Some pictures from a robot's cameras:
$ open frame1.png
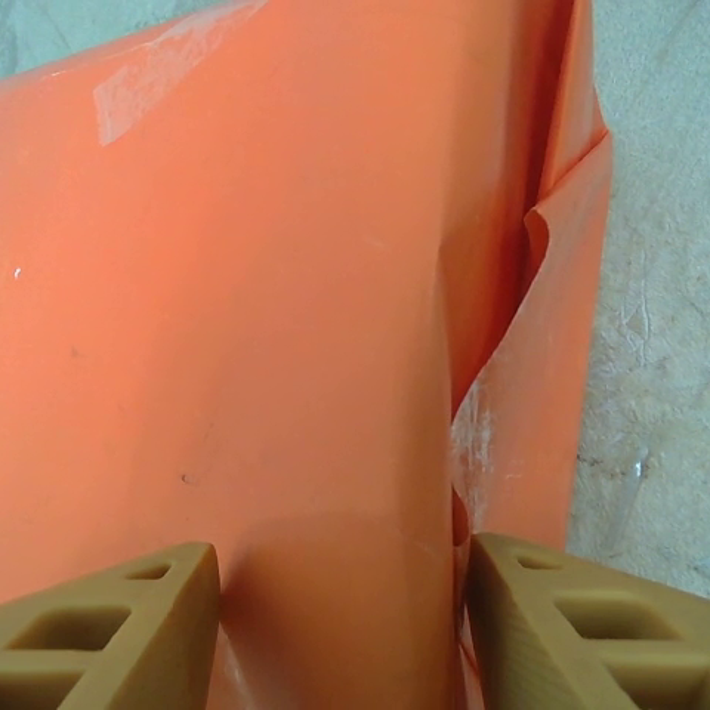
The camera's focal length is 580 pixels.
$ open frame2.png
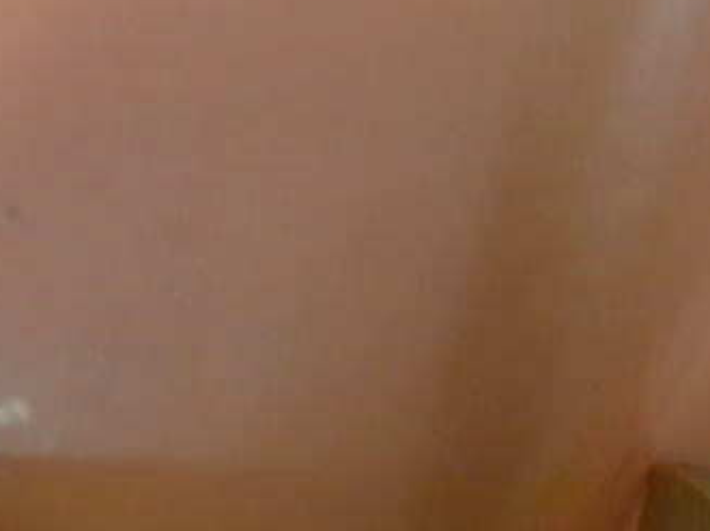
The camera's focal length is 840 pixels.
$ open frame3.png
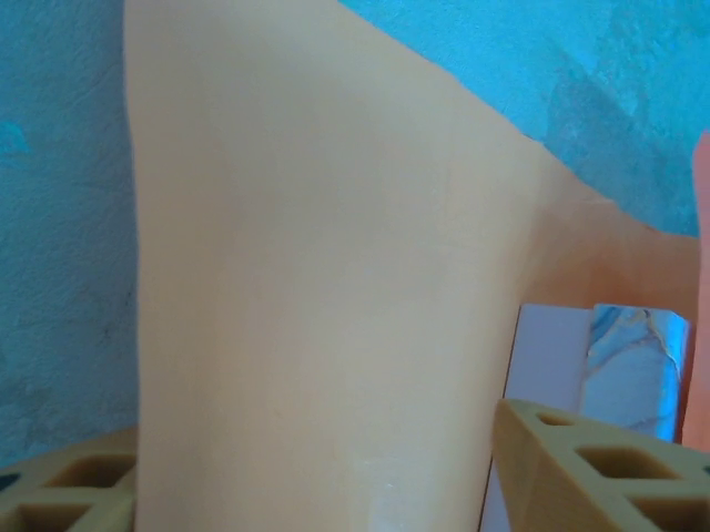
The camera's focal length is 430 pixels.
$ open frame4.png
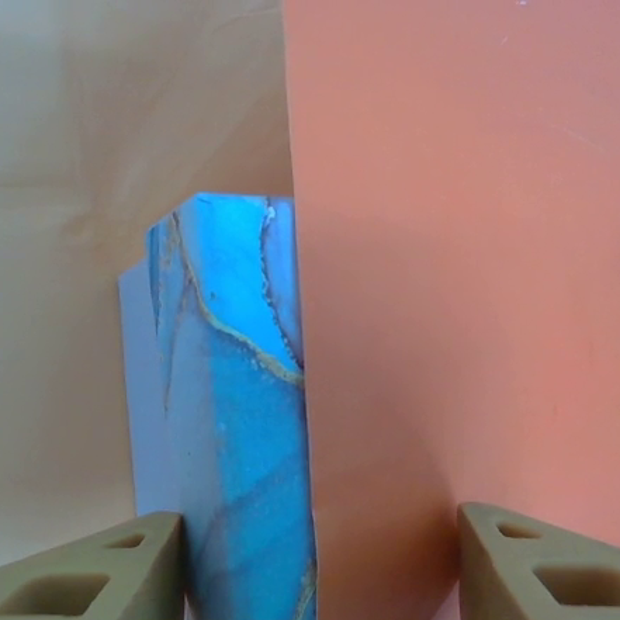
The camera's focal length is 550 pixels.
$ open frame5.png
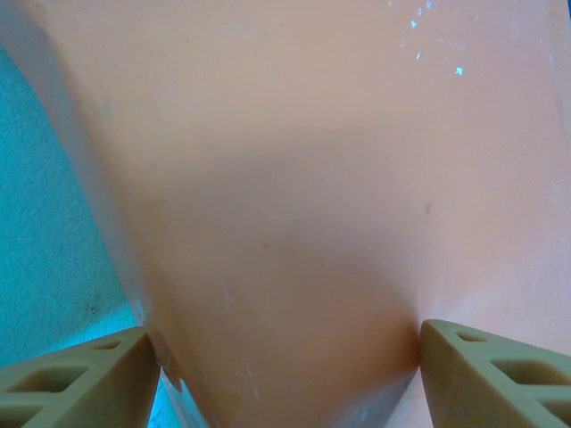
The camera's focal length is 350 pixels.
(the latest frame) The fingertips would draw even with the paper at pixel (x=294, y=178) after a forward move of 2 centimeters.
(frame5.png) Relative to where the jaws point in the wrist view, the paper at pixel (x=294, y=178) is 4 centimeters up.
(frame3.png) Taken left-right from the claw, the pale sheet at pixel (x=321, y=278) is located 1 centimeter left.
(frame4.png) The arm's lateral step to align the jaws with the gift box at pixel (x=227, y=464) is 1 centimeter left.
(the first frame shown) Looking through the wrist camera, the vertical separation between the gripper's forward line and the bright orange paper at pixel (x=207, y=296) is 4 centimeters up.
